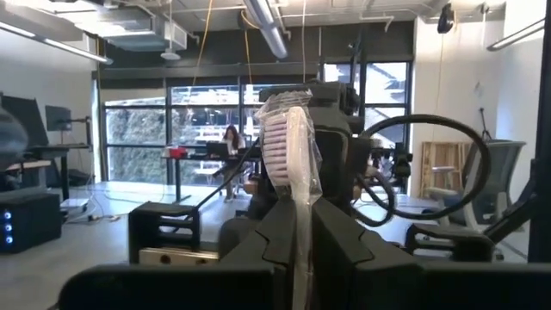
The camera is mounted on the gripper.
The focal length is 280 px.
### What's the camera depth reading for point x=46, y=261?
2.49 m

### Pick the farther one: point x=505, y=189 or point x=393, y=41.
point x=393, y=41

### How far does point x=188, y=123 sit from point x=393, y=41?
3.54 m

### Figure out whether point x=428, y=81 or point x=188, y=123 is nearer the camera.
point x=428, y=81

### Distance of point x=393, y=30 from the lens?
4.23 m

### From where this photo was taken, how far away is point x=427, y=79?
4.01 m

